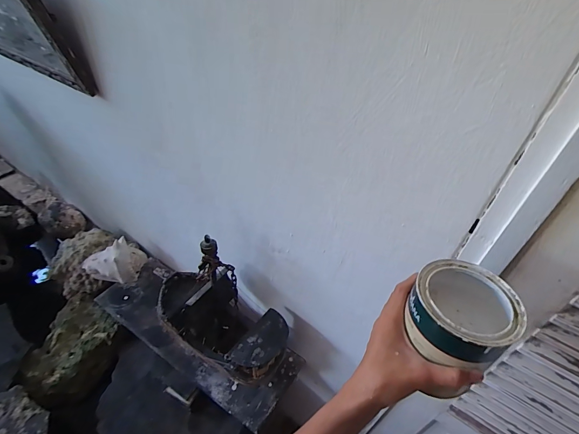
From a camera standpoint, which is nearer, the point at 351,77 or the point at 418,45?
the point at 418,45

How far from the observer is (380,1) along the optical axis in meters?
0.395

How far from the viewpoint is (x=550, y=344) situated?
51.1cm

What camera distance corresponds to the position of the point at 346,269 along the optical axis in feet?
2.296

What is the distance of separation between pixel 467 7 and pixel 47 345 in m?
1.499

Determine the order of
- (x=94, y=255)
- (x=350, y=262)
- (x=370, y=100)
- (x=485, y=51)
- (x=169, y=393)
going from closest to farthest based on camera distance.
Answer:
1. (x=485, y=51)
2. (x=370, y=100)
3. (x=350, y=262)
4. (x=169, y=393)
5. (x=94, y=255)

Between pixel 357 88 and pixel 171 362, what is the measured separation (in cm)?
97.2

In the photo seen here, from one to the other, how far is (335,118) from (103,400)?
1.131 meters

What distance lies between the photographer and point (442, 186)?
47.8 centimetres

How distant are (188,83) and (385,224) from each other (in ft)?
1.667

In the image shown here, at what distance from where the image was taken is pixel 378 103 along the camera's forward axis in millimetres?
463

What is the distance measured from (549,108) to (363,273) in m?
0.413

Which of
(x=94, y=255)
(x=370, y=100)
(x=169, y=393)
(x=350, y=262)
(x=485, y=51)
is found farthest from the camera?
(x=94, y=255)

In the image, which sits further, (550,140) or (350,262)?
(350,262)

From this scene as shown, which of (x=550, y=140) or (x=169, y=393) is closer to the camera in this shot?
(x=550, y=140)

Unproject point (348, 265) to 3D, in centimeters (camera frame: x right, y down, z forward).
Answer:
(12.5, 10.2, 68.6)

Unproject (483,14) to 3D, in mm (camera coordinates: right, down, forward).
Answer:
(205, -215, 346)

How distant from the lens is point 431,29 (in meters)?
0.380

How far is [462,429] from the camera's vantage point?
776mm

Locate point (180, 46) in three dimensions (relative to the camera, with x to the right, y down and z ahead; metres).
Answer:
(-0.214, -0.335, 0.649)

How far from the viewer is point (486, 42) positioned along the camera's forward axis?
0.357 metres

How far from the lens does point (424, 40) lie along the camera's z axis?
15.37 inches

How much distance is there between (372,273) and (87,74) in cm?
85.3
